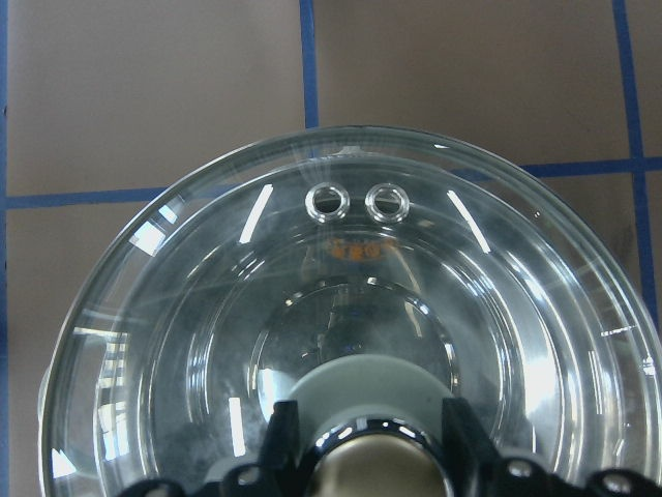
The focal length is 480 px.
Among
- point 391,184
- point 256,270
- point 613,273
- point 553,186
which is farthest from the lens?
point 553,186

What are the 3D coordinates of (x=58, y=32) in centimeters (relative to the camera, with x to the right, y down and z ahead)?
(-22.2, -16.9, 37.8)

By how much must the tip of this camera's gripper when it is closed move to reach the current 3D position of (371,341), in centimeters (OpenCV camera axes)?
(0.8, -0.7, 10.5)

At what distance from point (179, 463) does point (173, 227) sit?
11.0cm

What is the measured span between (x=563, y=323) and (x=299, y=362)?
0.430 feet

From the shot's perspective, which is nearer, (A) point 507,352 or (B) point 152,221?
(B) point 152,221

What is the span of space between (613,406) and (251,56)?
1.080 feet

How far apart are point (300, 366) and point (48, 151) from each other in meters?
0.274

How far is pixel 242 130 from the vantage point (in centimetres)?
36.6

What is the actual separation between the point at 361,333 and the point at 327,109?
0.604 feet

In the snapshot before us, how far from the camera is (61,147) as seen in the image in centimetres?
37.1

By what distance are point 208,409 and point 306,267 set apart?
0.276ft

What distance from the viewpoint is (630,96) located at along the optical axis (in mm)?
356

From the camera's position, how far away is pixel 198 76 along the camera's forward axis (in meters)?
0.371

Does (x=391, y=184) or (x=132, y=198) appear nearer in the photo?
(x=391, y=184)

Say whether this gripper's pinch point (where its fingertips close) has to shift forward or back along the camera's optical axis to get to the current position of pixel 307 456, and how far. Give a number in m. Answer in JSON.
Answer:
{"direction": "back", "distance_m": 0.029}

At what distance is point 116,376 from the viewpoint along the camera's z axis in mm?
203

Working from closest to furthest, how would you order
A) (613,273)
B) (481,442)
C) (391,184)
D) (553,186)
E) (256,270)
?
(481,442) → (613,273) → (391,184) → (256,270) → (553,186)

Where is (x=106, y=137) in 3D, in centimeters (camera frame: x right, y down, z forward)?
(-17.9, -8.4, 37.0)

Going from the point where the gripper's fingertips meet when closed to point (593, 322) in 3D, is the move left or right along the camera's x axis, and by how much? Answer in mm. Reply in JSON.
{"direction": "right", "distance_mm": 95}

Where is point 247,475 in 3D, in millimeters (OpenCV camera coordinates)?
(-20, 52, 109)

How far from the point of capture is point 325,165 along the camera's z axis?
21.1cm

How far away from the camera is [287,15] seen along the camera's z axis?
1.221 ft

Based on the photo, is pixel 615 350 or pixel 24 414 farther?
pixel 24 414

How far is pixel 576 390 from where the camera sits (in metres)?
0.207

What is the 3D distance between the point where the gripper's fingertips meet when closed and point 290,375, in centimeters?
9.6

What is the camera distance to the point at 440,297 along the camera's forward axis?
0.828ft
